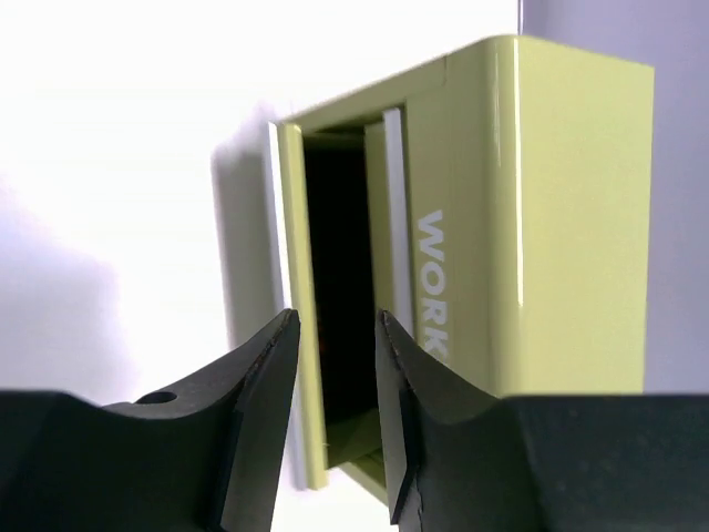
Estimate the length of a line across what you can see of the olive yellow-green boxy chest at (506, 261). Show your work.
Real size ≈ 22.7 cm
Edges: (277, 284), (647, 247)
Size in pixels = √((647 − 277)² + (284 − 247)²) = 372 px
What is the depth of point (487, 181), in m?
0.19
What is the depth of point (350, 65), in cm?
37.0
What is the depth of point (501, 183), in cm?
18.8
